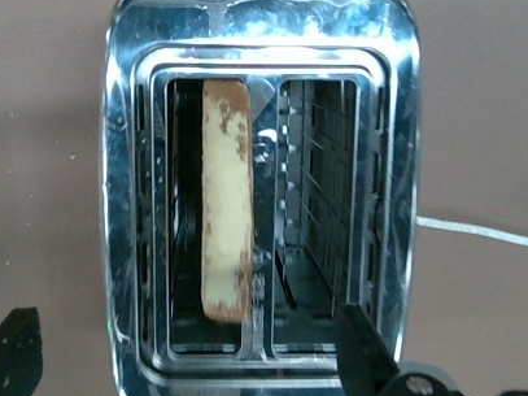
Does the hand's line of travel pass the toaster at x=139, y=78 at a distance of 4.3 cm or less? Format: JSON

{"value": false}

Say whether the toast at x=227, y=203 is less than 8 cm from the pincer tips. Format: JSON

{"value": true}

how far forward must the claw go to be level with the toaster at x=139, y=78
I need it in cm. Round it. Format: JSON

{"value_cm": 7}

